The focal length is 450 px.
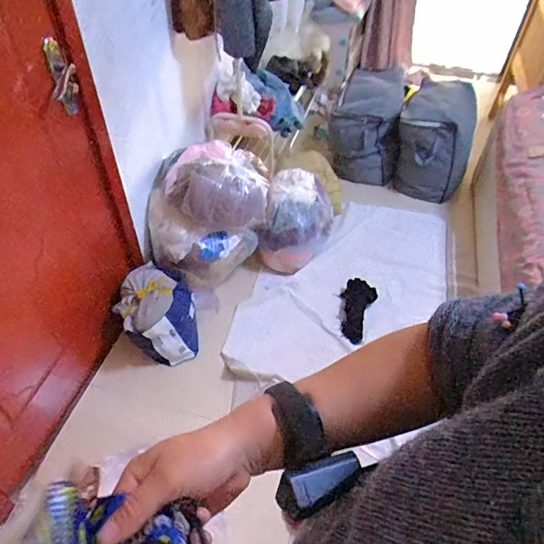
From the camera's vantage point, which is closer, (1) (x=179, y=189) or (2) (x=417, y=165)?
(1) (x=179, y=189)

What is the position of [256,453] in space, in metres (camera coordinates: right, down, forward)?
(-0.012, 0.143, 0.350)

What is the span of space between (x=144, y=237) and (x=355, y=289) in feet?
2.755

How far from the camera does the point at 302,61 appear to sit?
8.277ft

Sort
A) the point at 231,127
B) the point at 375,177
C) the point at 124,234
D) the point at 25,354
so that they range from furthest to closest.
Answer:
the point at 375,177 → the point at 231,127 → the point at 124,234 → the point at 25,354

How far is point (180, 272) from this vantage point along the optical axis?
1.693 m

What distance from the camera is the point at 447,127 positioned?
2144mm

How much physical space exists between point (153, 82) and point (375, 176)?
1.216 meters

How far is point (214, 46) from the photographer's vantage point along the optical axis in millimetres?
1687

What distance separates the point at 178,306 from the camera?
152.9 cm

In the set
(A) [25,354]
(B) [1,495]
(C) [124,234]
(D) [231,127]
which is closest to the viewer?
(B) [1,495]

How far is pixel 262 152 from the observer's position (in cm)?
220.3

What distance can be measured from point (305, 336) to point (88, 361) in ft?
2.495

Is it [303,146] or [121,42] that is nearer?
[121,42]

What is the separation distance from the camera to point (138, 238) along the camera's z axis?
5.278ft

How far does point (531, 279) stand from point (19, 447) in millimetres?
1567

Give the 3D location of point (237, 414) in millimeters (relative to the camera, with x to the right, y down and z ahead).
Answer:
(-28, 116, 364)

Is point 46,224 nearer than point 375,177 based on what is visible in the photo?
Yes

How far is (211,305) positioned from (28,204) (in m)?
0.689

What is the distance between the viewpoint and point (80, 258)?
4.749ft

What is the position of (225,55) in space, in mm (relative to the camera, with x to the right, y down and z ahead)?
(-180, -846, 1743)

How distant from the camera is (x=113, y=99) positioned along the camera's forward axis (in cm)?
144.8

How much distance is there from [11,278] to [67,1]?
2.483ft
